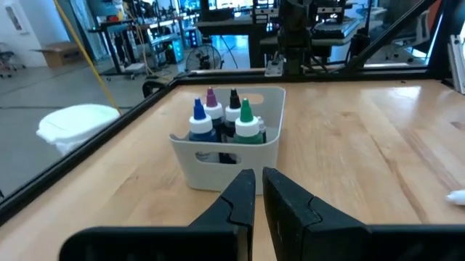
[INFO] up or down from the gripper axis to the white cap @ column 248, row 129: Down
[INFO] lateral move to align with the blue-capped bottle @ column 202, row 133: Left 4.9 cm
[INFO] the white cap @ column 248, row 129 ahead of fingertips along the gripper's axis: 15.0 cm
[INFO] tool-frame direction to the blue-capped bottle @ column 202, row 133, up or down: Down
